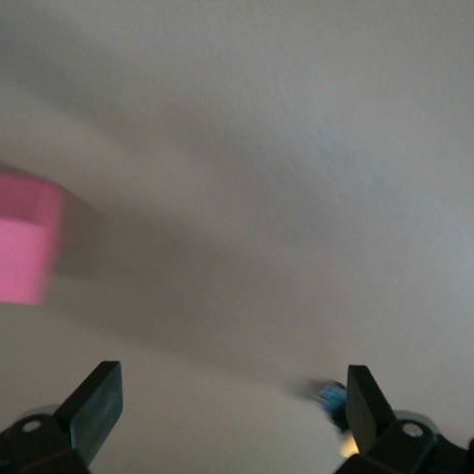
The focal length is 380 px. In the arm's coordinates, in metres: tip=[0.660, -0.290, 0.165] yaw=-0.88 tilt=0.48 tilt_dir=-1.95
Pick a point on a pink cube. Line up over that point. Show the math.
Pink cube: pixel (0, 216)
Spot straight below the gripper: (194, 223)
Gap right in the picture ≈ -0.110 m
Gap up in the picture ≈ 0.046 m
Picture right, in the arm's axes = (cos(yaw), sin(yaw)) = (cos(-0.88), sin(-0.88)) = (0.637, -0.771)
Picture up, in the arm's axes = (-sin(yaw), cos(yaw)) = (0.771, 0.637)
Move = gap right × picture right + gap up × picture up = -0.110 × (0.637, -0.771) + 0.046 × (0.771, 0.637) = (-0.035, 0.114) m
Target = tip + move = (0.660, -0.290) + (-0.035, 0.114) = (0.625, -0.176) m
Distance to move = √((-0.035)² + 0.114²) = 0.119 m
Lined up before the move (within 0.02 m)? 0.119 ≥ 0.02, so no
